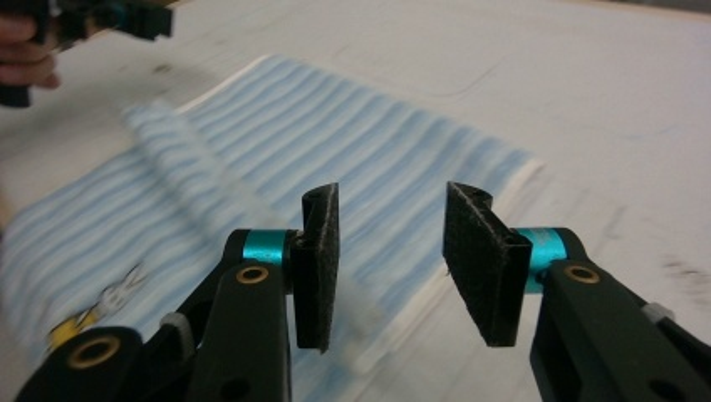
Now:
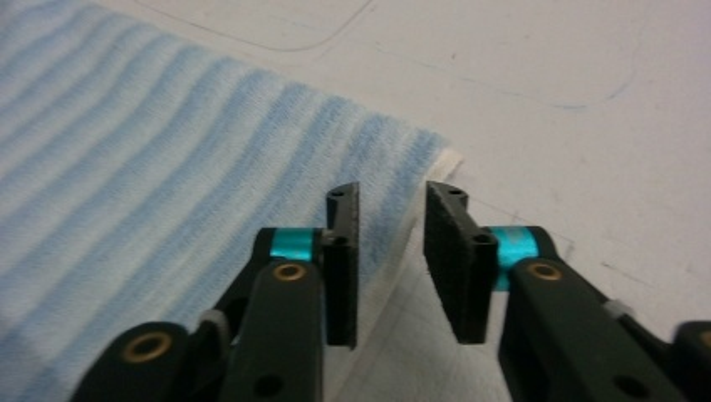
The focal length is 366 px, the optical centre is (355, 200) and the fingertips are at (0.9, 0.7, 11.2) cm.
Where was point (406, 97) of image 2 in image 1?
[514, 126]
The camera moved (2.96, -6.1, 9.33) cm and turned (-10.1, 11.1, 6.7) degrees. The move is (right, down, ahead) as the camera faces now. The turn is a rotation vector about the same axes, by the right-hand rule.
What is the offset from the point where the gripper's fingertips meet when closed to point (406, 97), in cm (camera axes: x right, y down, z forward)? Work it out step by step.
Same point in image 1: (514, 126)
Lens distortion: small
Without the rotation = (514, 126) rotated by (10.1, -11.1, -6.7) degrees = (428, 48)
Shift in y = 48 - 97 = -49 px
Pixels from centre = 48 - 200 = -152 px
Depth = (focal length * move down - pixels from centre * move ahead) / shift = (366 * (-6.1) - (-152) * 9.33) / (-49) = (-2232.6 - (-1418.16)) / (-49) = -814.44 / (-49) = 16.6 cm
Right of the camera = (x - centre x) * depth / focal length = (406 - 355) * 16.6 / 366 = 2.3 cm
Down from the camera = (y - centre y) * depth / focal length = (97 - 200) * 16.6 / 366 = -4.7 cm
From the fingertips = (right, down, depth) - fingertips = (2.3, -4.7, 16.6) - (0.9, 0.7, 11.2) = (1.4, -5.4, 5.4) cm
Would closing now pinch that exact spot? no
